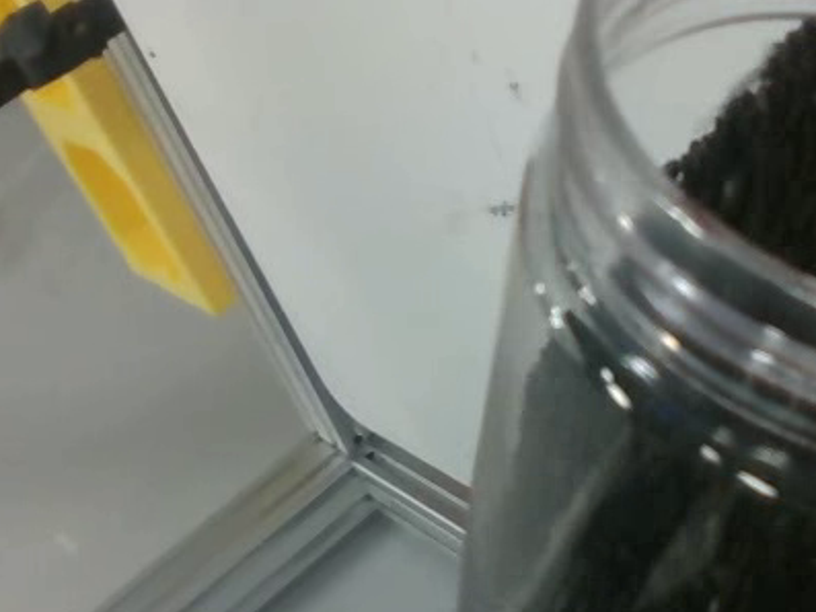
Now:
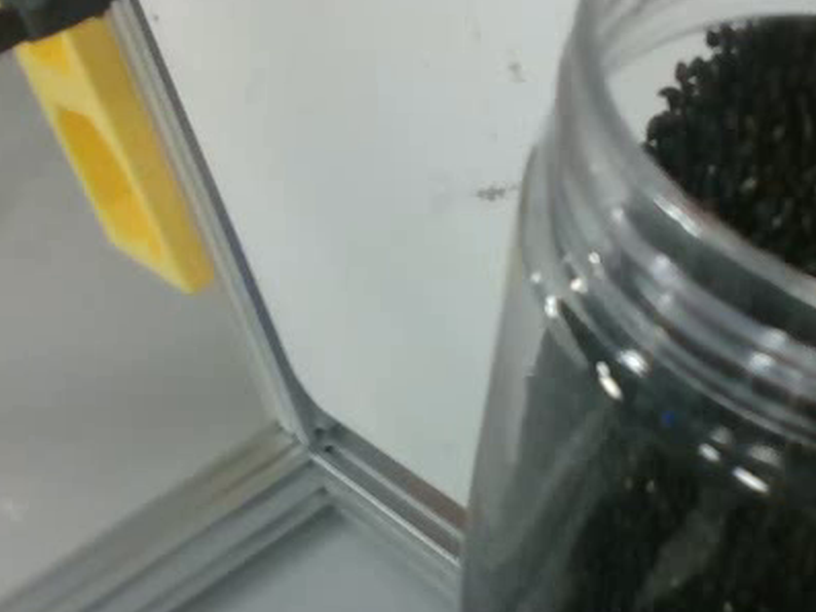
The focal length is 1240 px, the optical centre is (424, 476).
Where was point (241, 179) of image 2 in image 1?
[254, 206]
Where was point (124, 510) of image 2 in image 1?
[172, 533]
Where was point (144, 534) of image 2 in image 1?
[195, 558]
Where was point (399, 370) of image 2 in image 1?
[429, 382]
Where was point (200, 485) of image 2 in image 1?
[244, 504]
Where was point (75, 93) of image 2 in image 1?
[82, 129]
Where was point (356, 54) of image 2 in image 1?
[355, 80]
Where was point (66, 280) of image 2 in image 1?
[93, 308]
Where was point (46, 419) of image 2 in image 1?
[87, 450]
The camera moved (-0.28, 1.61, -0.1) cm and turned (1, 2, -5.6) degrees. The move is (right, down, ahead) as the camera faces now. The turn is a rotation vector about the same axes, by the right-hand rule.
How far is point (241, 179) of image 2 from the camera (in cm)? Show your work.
Match in image 1: (254, 206)
Lens distortion: small
Corrected for the turn = (254, 206) rotated by (-1, -2, 5.6) degrees = (237, 210)
Disparity in y = 210 − 179 = 31 px
Pixels from centre = 210 − 476 = -266 px
Depth = (focal length × move down − pixels from centre × move ahead) / disparity = (1240 × 1.61 − (-266) × (-0.1)) / 31 = (1996.4 − 26.6) / 31 = 1969.8 / 31 = 63.5 cm
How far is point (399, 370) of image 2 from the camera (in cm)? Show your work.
Match in image 1: (429, 382)
Lens distortion: small
Corrected for the turn = (429, 382) rotated by (-1, -2, 5.6) degrees = (394, 403)
Disparity in y = 403 − 370 = 33 px
Pixels from centre = 403 − 476 = -73 px
Depth = (focal length × move down − pixels from centre × move ahead) / disparity = (1240 × 1.61 − (-73) × (-0.1)) / 33 = (1996.4 − 7.3) / 33 = 1989.1 / 33 = 60.3 cm
